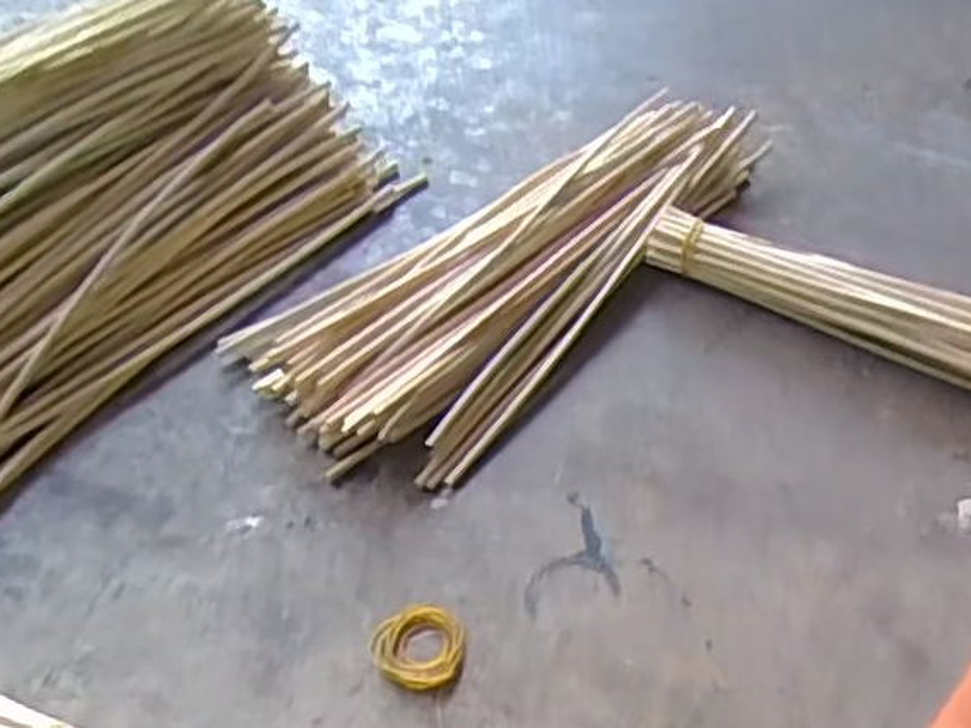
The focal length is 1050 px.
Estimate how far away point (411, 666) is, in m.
0.638
